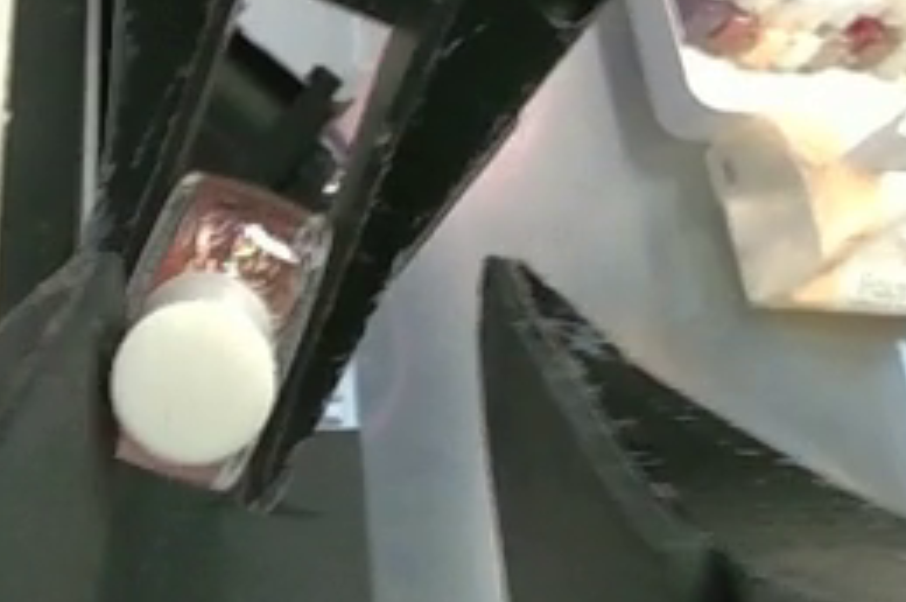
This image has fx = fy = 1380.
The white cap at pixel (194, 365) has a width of 16 millimeters.
